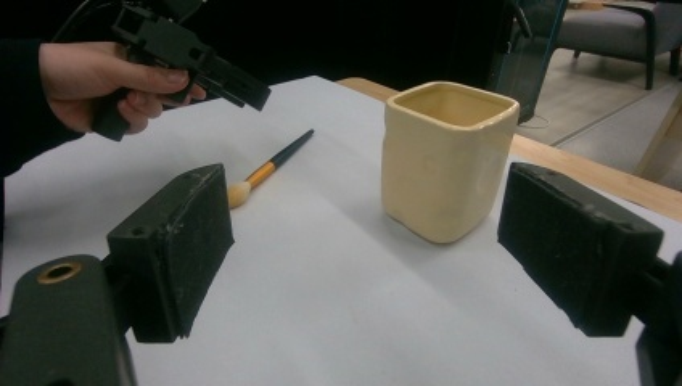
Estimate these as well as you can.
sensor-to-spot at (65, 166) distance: 42.4 centimeters
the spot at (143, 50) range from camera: 27.5 centimeters
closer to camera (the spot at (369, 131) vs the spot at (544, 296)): the spot at (544, 296)
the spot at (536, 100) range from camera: 212.2 centimeters
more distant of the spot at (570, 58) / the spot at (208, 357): the spot at (570, 58)
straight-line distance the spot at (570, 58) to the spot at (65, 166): 424.8 centimeters
